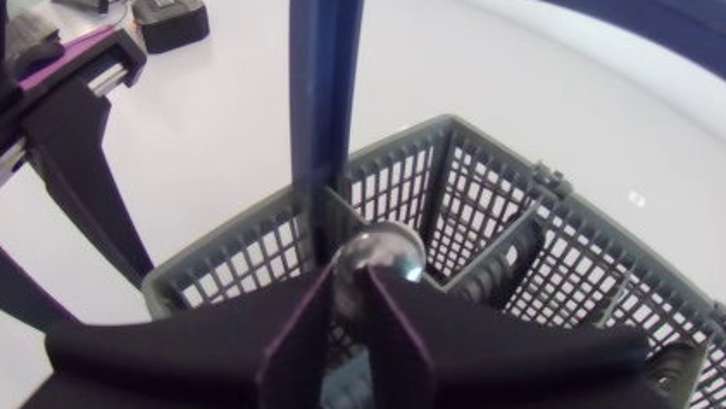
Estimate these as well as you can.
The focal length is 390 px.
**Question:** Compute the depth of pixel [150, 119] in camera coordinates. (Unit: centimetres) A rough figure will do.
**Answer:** Estimated at 37 centimetres.

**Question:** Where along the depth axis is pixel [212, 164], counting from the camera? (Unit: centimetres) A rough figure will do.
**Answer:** 32 centimetres from the camera.

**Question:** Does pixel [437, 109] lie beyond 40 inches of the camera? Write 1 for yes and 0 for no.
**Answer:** 0

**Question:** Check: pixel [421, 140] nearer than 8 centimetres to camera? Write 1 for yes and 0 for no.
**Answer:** 0

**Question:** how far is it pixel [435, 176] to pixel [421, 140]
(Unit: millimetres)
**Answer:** Just about 24 millimetres.

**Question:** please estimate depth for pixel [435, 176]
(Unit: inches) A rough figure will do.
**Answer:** 7 inches, roughly.

